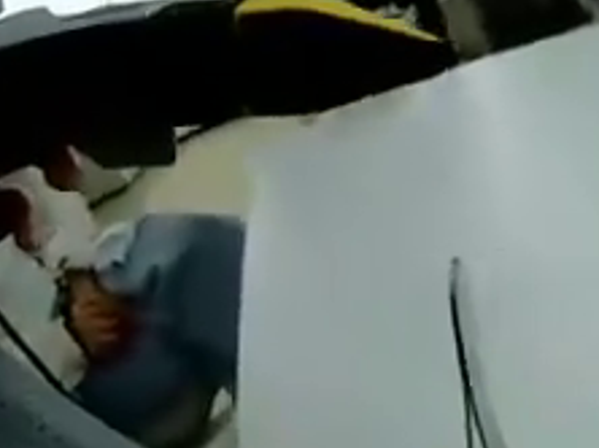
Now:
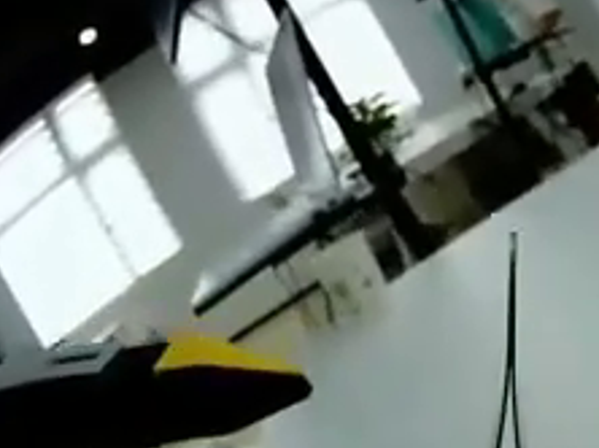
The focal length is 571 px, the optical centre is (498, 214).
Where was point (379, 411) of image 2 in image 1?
[391, 209]
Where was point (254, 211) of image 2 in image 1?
hidden
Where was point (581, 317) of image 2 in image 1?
out of view
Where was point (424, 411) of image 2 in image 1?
[446, 218]
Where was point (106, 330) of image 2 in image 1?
hidden
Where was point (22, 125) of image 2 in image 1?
out of view
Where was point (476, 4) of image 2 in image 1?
out of view
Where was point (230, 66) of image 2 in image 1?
out of view
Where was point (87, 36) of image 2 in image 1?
out of view
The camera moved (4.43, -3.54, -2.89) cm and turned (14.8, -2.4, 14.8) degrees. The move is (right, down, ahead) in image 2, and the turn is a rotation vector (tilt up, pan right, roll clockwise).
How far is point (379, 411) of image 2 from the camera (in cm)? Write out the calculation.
Match in image 1: (391, 209)
Lens distortion: too large to triangulate
Depth by eye ~ 38.9 cm
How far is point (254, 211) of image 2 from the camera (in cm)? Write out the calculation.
Match in image 1: hidden, so can't triangulate
Depth by eye ~ 393.0 cm
